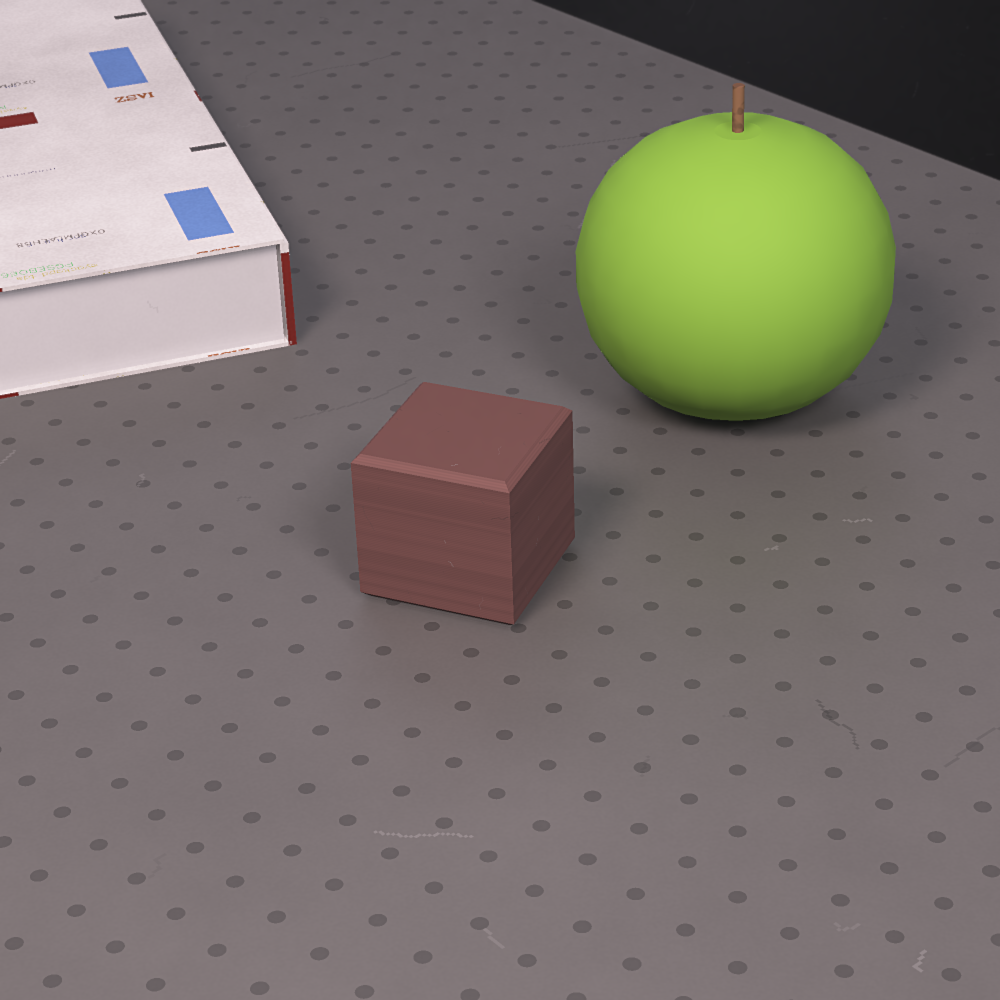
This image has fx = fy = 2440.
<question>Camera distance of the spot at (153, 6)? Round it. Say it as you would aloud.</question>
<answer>seventy-seven centimetres</answer>
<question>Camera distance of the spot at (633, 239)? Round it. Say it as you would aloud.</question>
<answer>fifty-one centimetres</answer>
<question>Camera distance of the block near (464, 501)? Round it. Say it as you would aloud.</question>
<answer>forty-six centimetres</answer>
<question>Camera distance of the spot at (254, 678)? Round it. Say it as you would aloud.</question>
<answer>forty-six centimetres</answer>
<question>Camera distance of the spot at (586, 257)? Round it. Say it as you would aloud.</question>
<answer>fifty-two centimetres</answer>
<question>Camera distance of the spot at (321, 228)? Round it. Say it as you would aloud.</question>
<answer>sixty-three centimetres</answer>
